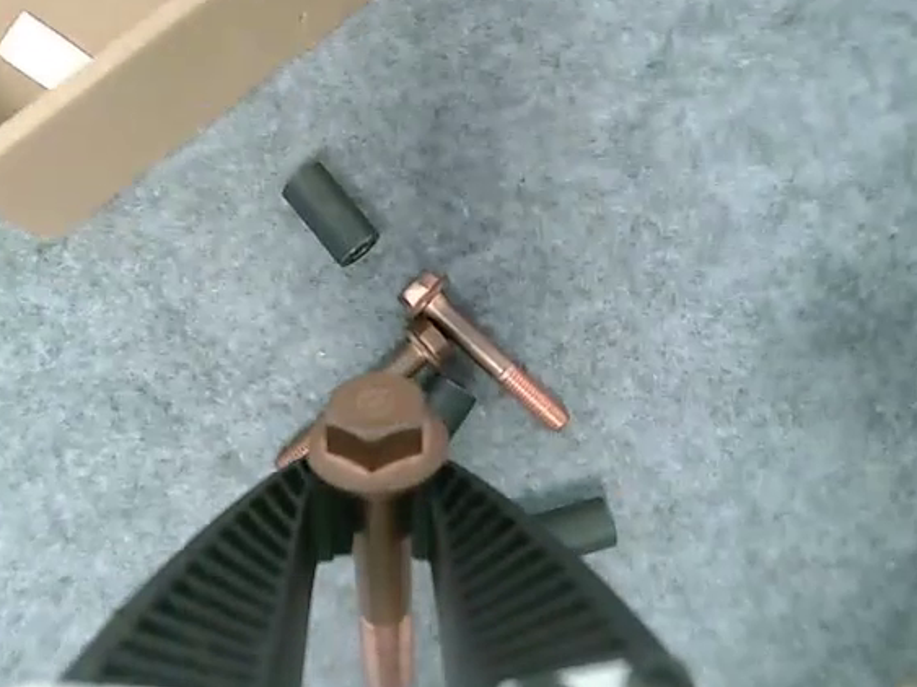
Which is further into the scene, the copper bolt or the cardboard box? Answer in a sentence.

The cardboard box is the farther one.

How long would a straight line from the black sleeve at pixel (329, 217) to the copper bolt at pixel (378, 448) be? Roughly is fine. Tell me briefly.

Close to 145 mm.

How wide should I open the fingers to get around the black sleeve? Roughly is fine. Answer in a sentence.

It measures about 18 mm.

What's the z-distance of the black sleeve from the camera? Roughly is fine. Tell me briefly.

Roughly 253 mm.

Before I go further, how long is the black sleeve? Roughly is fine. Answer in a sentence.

It's about 37 mm long.

